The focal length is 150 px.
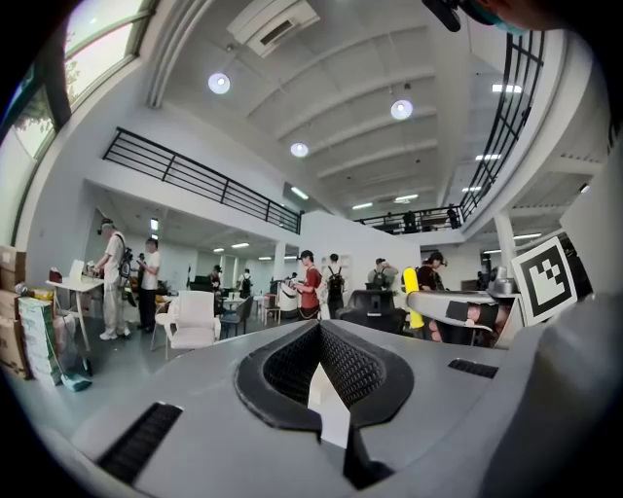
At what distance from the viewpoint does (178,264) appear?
5189 millimetres

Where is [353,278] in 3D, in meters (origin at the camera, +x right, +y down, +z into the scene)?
(1.030, 0.812, 3.889)

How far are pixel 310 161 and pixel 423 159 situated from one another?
4.709 metres

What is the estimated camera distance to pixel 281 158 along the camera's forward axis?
188.52 inches

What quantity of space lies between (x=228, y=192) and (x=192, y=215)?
45.90 inches

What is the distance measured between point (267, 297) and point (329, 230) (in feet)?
8.863

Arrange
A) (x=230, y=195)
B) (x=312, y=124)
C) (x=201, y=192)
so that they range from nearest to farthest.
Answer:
(x=201, y=192)
(x=230, y=195)
(x=312, y=124)

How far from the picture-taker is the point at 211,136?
281.9cm

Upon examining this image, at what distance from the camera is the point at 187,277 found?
5477 mm

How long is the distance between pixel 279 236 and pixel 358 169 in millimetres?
4408

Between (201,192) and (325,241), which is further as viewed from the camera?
(325,241)

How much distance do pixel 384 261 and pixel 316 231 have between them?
2.453m

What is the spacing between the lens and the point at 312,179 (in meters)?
6.231

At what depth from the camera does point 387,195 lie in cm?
716.4

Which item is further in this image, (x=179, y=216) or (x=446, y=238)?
(x=446, y=238)

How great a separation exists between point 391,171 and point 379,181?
0.783 meters

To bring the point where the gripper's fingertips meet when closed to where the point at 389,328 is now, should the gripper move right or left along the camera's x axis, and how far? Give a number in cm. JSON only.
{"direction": "right", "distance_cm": 52.8}

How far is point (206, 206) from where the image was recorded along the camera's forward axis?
9.120 ft

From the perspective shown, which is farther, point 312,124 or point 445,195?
point 445,195

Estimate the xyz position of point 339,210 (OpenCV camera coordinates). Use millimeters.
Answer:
(1316, -2165, 8097)

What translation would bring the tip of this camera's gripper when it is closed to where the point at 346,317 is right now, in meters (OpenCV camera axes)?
(0.202, 0.427, 0.853)

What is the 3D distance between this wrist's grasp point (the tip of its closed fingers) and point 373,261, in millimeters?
3979

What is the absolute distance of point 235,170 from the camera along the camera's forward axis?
350.2cm

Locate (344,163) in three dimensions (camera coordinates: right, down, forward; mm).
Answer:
(1184, -3581, 5635)

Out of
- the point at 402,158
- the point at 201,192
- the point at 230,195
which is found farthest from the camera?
the point at 402,158

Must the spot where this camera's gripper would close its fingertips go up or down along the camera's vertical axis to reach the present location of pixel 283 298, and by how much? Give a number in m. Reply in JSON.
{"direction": "down", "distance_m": 1.195}

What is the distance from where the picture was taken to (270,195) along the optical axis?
14.889 feet
